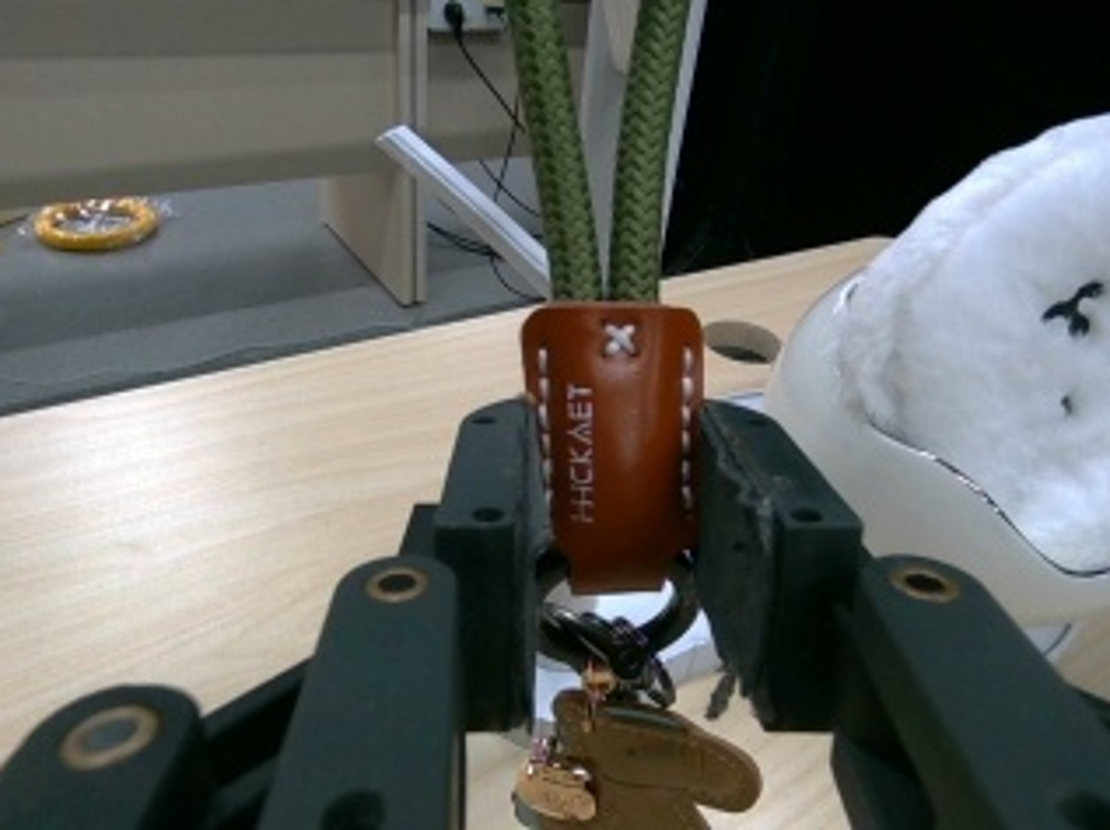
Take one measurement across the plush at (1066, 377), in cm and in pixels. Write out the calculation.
True size ≈ 12.7 cm
Endpoints: (1066, 124), (1066, 569)
Apparent size = 569 - 124 = 445 px
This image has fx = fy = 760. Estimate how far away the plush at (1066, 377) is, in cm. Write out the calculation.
Distance from the camera = focal length × true size / apparent size = 760 × 12.7 / 445 = 21.7 cm
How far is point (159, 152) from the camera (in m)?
1.32
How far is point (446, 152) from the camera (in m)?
1.63
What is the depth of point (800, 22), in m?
1.15
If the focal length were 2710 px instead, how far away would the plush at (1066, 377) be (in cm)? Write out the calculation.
Distance from the camera = focal length × true size / apparent size = 2710 × 12.7 / 445 = 77.3 cm
